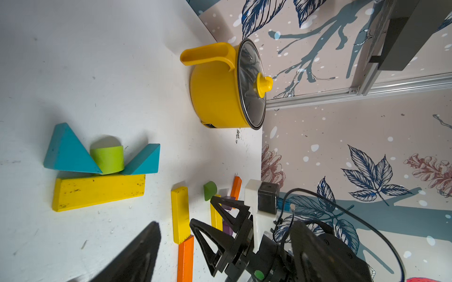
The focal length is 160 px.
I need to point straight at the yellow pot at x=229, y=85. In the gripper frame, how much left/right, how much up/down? 0.8cm to the right, 3.9cm up
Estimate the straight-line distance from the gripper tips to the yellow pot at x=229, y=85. roughly 23.0cm
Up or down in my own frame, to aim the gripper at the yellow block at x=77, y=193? down
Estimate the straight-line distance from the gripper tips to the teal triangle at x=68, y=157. roughly 16.1cm
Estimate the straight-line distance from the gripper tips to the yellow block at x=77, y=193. roughly 16.8cm
